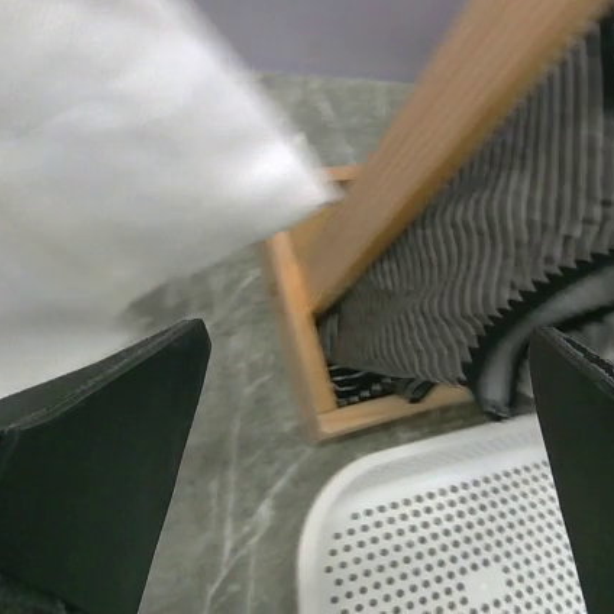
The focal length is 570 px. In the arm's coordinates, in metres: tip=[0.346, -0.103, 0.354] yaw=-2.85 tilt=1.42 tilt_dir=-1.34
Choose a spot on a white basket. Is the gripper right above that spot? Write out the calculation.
White basket: at (443, 523)
Going straight down, the gripper lands at: (198, 502)
Offset right in the image: about 0.205 m
Offset up in the image: about -0.003 m
Image right, in the arm's axes = (cos(yaw), sin(yaw)) = (cos(-2.85), sin(-2.85)) = (-0.958, -0.287)
Image up, in the arm's axes = (-sin(yaw), cos(yaw)) = (0.287, -0.958)
Move = offset right * image right + offset up * image up = 0.205 * (-0.958, -0.287) + (-0.003) * (0.287, -0.958) = (-0.197, -0.056) m
Target = tip + move = (0.346, -0.103) + (-0.197, -0.056) = (0.149, -0.159) m
Distance to move = sqrt((-0.197)^2 + (-0.056)^2) = 0.205 m
Lined up (within 0.02 m)? 0.205 >= 0.02, so no
